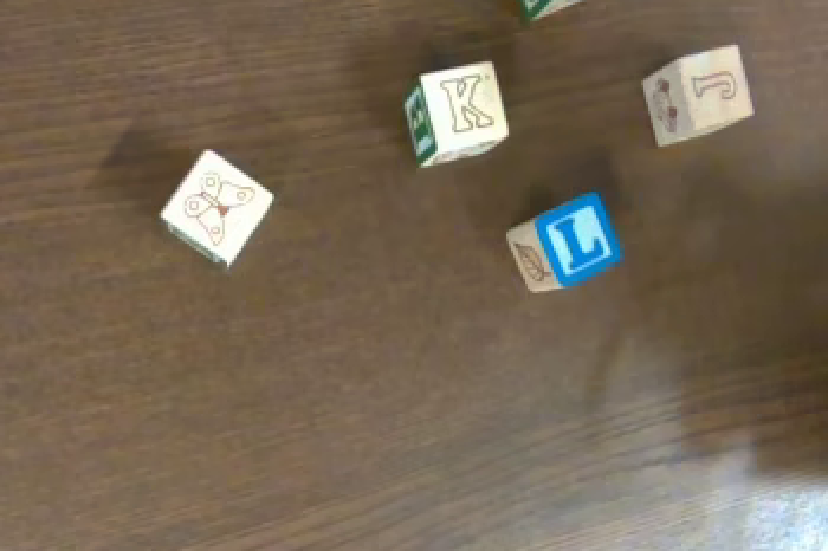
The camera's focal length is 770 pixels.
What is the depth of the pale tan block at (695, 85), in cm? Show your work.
True size: about 3.3 cm
Edges: (687, 56), (709, 134)
Size in the image = sqrt((709 - 687)^2 + (134 - 56)^2) = 81 px
Distance = focal length * true size / size in the image = 770 * 3.3 / 81 = 31.4 cm
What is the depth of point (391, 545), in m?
0.332
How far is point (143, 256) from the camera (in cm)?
30.6
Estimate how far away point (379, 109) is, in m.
0.323
